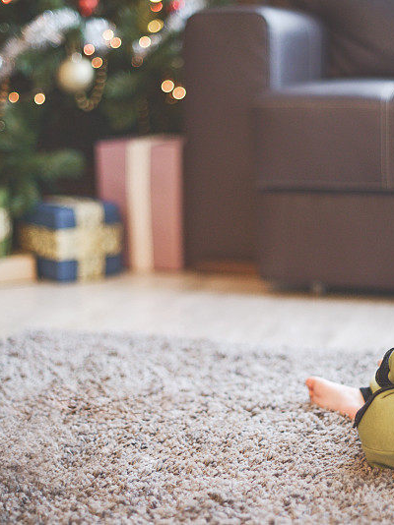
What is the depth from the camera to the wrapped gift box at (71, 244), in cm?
203.7
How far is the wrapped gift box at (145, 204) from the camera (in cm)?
212.9
